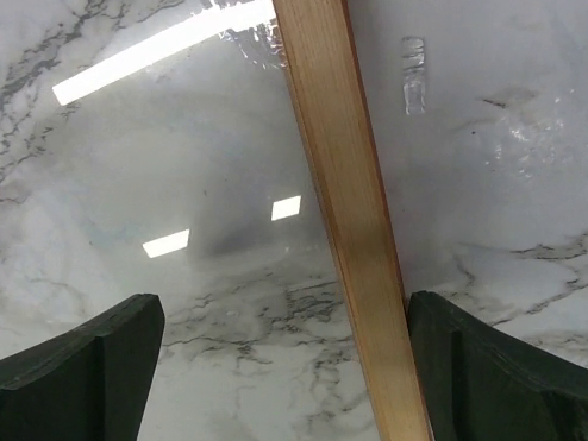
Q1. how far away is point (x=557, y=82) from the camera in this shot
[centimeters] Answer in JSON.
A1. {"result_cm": 12.6}

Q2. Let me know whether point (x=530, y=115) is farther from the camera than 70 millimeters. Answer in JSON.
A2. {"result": true}

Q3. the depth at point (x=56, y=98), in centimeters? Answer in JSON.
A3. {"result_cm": 15.4}

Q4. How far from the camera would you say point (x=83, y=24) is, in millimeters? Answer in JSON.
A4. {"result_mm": 143}

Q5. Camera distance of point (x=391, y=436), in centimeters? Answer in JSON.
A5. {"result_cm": 16.4}

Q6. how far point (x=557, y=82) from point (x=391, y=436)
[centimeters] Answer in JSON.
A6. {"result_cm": 12.7}

